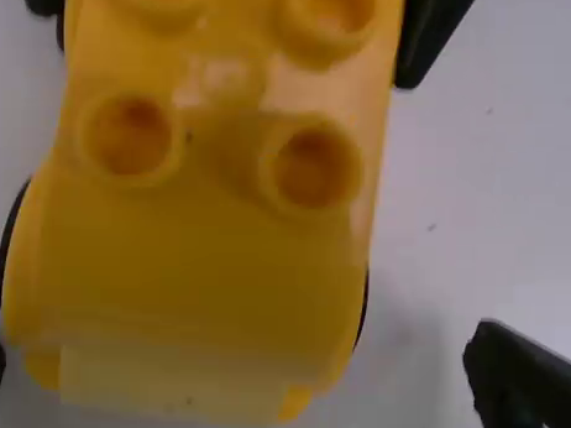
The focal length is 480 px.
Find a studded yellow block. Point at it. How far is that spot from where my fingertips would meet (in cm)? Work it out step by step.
Where the fingertips would meet: at (231, 346), depth: about 9.5 cm
Studded yellow block: at (189, 246), depth: about 5.5 cm
Forward = object depth - fingertip depth = 5.5 - 9.5 = -4.0 cm
Right of the fingertips: about -0.5 cm
Down from the fingertips: about -2.6 cm
Total distance = sqrt(forward^2 + right^2 + down^2) = sqrt((-4.0)^2 + (-0.5)^2 + (-2.6)^2) = 4.8 cm
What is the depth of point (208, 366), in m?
0.06
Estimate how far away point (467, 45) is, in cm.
11.5
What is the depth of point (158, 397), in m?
0.07
